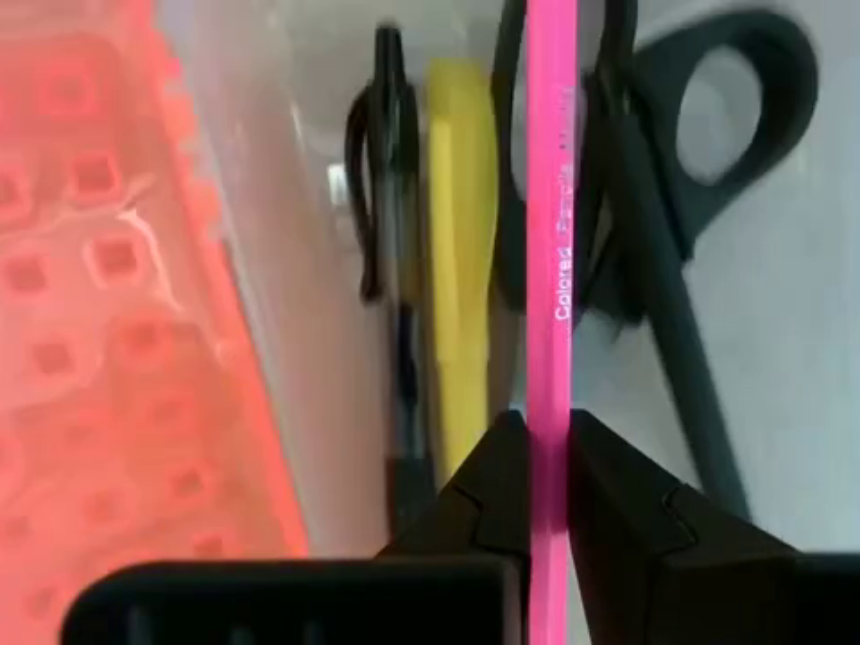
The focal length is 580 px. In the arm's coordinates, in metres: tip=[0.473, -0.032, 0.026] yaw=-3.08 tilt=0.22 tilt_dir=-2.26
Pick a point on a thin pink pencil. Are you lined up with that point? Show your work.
Thin pink pencil: pixel (550, 199)
Where the gripper would land: (513, 392)
Offset right in the picture: about -0.002 m
Offset up in the picture: about 0.042 m
Picture right, in the arm's axes = (cos(yaw), sin(yaw)) = (cos(-3.08), sin(-3.08)) = (-0.998, -0.062)
Picture up, in the arm's axes = (-sin(yaw), cos(yaw)) = (0.062, -0.998)
Move = offset right * picture right + offset up * picture up = -0.002 * (-0.998, -0.062) + 0.042 * (0.062, -0.998) = (0.005, -0.042) m
New position = tip + move = (0.473, -0.032) + (0.005, -0.042) = (0.478, -0.074) m
Distance to move = sqrt(0.005^2 + (-0.042)^2) = 0.042 m
Lined up (within 0.02 m)? 0.042 >= 0.02, so no
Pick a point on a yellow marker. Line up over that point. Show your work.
Yellow marker: pixel (459, 253)
Where the gripper would land: (513, 392)
Offset right in the picture: about -0.014 m
Offset up in the picture: about 0.033 m
Picture right, in the arm's axes = (cos(yaw), sin(yaw)) = (cos(-3.08), sin(-3.08)) = (-0.998, -0.062)
Picture up, in the arm's axes = (-sin(yaw), cos(yaw)) = (0.062, -0.998)
Move = offset right * picture right + offset up * picture up = -0.014 * (-0.998, -0.062) + 0.033 * (0.062, -0.998) = (0.016, -0.032) m
New position = tip + move = (0.473, -0.032) + (0.016, -0.032) = (0.489, -0.064) m
Distance to move = sqrt(0.016^2 + (-0.032)^2) = 0.036 m
Lined up before moving (within 0.02 m)? 0.036 >= 0.02, so no
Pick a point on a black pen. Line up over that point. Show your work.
Black pen: pixel (386, 215)
Where the gripper would land: (513, 392)
Offset right in the picture: about -0.027 m
Offset up in the picture: about 0.040 m
Picture right, in the arm's axes = (cos(yaw), sin(yaw)) = (cos(-3.08), sin(-3.08)) = (-0.998, -0.062)
Picture up, in the arm's axes = (-sin(yaw), cos(yaw)) = (0.062, -0.998)
Move = offset right * picture right + offset up * picture up = -0.027 * (-0.998, -0.062) + 0.040 * (0.062, -0.998) = (0.029, -0.038) m
New position = tip + move = (0.473, -0.032) + (0.029, -0.038) = (0.502, -0.070) m
Distance to move = sqrt(0.029^2 + (-0.038)^2) = 0.048 m
Lined up before moving (within 0.02 m)? 0.048 >= 0.02, so no
